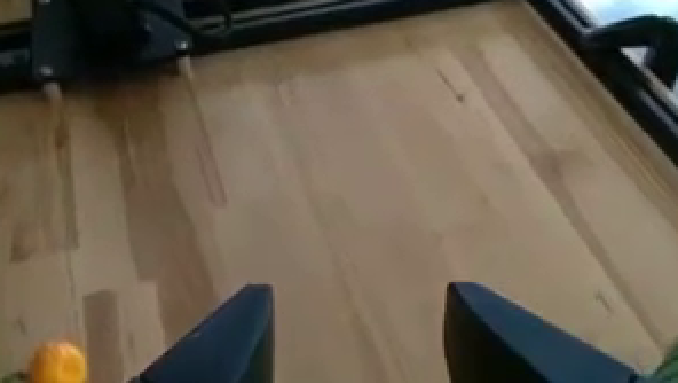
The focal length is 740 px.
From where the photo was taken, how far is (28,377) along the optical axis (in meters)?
0.39

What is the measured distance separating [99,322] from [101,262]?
4.5 cm

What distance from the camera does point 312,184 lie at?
0.51m

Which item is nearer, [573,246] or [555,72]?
[573,246]

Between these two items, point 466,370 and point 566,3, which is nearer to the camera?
point 466,370

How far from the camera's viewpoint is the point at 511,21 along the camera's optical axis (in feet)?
2.12

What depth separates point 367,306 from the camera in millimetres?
443

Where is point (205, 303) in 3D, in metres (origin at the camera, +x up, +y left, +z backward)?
(-0.067, 0.081, -0.443)

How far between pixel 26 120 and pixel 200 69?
0.465ft

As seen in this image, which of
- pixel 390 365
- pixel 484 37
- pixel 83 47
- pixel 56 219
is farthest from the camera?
pixel 484 37

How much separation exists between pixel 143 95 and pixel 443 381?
12.84 inches

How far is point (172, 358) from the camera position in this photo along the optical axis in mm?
78

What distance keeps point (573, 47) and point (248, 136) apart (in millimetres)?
280

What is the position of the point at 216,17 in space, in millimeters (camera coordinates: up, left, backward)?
(149, 105, -629)

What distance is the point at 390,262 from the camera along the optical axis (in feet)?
1.53

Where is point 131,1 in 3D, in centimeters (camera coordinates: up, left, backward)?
(15.1, 16.4, -57.7)

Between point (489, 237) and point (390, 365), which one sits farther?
point (489, 237)

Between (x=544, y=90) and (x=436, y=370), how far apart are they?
0.27 m

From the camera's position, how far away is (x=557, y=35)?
0.63 meters

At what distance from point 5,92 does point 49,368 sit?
0.28 metres

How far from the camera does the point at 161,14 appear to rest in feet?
1.90

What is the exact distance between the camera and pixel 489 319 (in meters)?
0.09

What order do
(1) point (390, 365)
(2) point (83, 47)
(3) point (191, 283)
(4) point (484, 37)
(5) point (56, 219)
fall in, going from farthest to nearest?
(4) point (484, 37) > (2) point (83, 47) > (5) point (56, 219) > (3) point (191, 283) > (1) point (390, 365)
